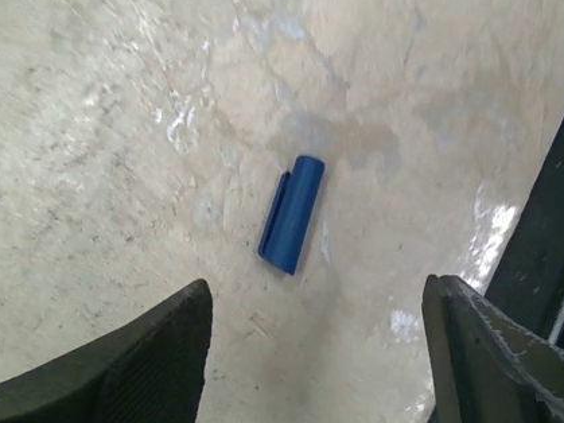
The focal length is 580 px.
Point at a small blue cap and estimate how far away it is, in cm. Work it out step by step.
Position in the image: (291, 214)
Edge pixels: (274, 265), (307, 156)
Apparent span = √((307 − 274)² + (265 − 156)²) = 114 px
Actual span ≈ 4.0 cm
Depth = focal length × actual span / apparent span = 580 × 4.0 / 114 = 20.4 cm
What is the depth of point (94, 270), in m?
0.195
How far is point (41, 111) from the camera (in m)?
0.203
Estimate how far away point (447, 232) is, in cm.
21.9
